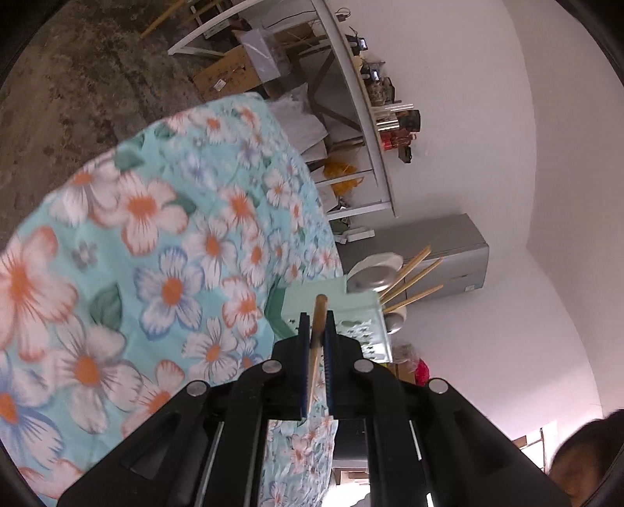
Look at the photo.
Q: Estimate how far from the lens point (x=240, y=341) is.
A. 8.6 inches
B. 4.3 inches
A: A.
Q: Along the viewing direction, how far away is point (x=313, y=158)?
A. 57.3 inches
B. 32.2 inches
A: A.
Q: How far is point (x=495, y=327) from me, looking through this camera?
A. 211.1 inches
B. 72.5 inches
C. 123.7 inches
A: B.
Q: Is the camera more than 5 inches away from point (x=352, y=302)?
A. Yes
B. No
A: A.
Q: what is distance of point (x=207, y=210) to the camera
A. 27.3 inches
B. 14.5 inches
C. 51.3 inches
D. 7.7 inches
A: D.
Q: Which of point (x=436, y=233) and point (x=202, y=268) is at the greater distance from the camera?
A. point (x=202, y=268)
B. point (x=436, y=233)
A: B.
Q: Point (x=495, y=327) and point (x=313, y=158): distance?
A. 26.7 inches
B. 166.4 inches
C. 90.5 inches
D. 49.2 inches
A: C.
